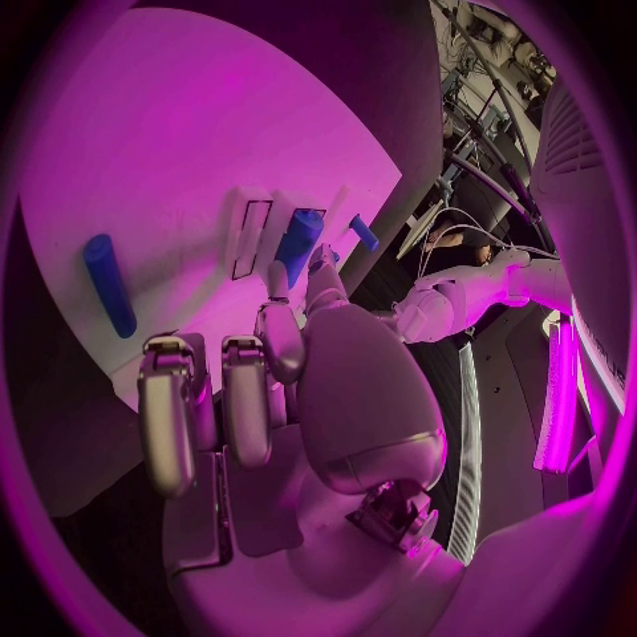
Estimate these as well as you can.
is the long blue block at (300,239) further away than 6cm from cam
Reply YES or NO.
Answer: YES
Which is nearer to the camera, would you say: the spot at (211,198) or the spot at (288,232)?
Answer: The spot at (211,198) is the nearer one.
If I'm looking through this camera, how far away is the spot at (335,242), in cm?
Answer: I'd estimate 25.2cm.
